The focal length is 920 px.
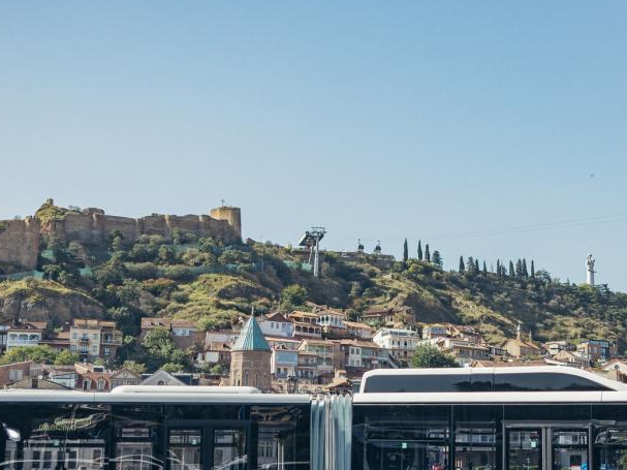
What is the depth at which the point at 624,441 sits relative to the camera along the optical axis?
494 inches

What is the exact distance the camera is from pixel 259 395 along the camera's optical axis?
14.5 meters

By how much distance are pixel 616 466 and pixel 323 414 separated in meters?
4.53

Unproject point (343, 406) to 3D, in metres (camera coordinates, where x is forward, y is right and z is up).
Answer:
(14.52, 0.48, -2.73)

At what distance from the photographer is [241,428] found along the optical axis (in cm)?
1421

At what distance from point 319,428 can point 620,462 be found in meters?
4.61

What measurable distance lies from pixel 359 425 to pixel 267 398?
4.99 feet

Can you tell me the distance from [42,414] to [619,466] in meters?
8.43

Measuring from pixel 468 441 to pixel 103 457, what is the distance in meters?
5.45

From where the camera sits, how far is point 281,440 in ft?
46.8

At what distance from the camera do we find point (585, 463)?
12745 mm

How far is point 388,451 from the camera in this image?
14223 mm

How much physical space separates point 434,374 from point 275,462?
9.27 feet

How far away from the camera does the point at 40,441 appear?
13.9 m

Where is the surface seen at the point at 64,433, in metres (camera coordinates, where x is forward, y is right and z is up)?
(13.89, -3.68, -2.95)

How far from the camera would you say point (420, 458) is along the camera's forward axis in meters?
14.0

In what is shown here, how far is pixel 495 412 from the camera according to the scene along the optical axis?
13.6m

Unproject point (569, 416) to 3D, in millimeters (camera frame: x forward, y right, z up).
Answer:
(13066, 3728, -2647)
